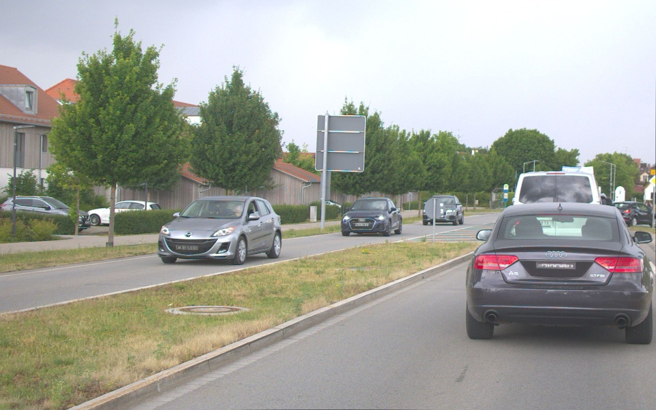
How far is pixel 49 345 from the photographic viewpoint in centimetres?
1077

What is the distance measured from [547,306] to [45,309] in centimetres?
624

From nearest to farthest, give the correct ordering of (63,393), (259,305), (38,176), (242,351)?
(63,393)
(242,351)
(259,305)
(38,176)

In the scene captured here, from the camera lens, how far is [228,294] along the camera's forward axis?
16.3m

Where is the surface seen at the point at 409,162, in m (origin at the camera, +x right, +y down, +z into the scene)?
(5.15, -2.34, 71.59)

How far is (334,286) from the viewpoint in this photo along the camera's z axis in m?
17.5

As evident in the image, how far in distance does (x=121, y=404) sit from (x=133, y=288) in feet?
34.2

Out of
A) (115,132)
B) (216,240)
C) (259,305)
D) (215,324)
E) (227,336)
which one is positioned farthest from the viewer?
(115,132)

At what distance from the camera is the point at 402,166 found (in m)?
71.0

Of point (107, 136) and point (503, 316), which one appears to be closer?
point (503, 316)

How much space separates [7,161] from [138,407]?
66.4m

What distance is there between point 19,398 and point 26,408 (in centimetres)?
44

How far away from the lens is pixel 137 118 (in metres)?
36.5

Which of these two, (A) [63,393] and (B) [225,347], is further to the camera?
(B) [225,347]

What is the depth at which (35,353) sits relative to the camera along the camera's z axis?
33.5ft

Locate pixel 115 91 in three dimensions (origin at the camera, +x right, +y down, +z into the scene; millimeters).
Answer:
(-6590, -3394, 36704)

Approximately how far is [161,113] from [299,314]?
24414mm

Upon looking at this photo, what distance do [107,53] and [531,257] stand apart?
95.0 feet

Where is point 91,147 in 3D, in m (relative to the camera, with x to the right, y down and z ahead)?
(-7.29, -1.65, 36.40)

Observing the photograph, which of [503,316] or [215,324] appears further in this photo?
[215,324]

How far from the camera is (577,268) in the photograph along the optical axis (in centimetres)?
1072

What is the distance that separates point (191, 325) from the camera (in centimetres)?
1259

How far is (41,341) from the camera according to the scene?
1088 centimetres
